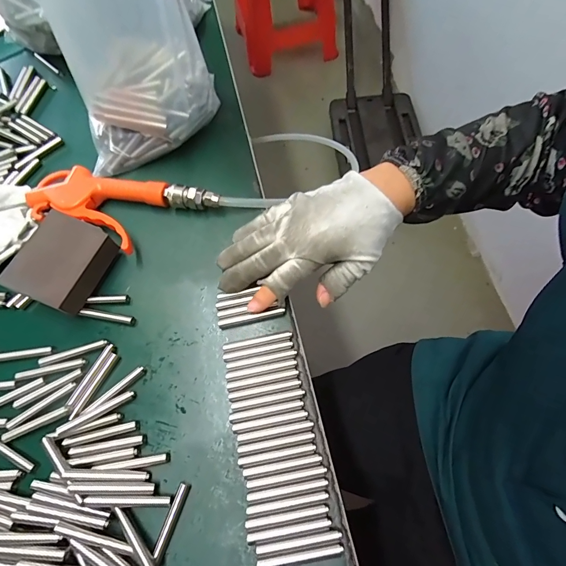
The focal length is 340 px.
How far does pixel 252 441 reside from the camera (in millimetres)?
257

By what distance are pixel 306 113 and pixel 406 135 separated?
0.533 meters

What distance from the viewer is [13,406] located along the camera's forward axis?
0.924ft

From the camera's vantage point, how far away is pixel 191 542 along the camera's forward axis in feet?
0.800

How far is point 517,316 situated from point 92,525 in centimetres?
126.6

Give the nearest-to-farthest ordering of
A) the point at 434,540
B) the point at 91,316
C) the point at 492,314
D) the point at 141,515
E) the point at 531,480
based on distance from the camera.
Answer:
the point at 531,480
the point at 141,515
the point at 91,316
the point at 434,540
the point at 492,314

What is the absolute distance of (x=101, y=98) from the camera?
0.327 metres

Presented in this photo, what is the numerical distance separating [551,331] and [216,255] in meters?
0.278

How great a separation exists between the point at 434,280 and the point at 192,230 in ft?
3.339

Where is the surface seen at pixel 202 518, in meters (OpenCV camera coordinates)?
(-0.058, 0.171, 0.249)

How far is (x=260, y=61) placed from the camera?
5.013ft

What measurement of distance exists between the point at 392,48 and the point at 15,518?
1818mm

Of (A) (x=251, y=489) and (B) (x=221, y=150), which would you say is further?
(B) (x=221, y=150)

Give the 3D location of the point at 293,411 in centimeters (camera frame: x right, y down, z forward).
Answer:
(0.8, 9.9, 26.3)

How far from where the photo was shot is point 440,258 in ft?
3.804

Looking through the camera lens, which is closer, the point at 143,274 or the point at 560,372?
the point at 560,372

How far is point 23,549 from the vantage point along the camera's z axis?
237 mm

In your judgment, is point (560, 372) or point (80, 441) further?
point (80, 441)

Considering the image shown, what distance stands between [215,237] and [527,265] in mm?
1152

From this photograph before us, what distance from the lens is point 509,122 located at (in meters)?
0.282

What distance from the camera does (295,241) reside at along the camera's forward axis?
0.913 feet

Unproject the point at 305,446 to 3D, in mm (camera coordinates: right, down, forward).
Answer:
(16, 121, 254)

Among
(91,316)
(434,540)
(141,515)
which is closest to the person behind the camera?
(141,515)
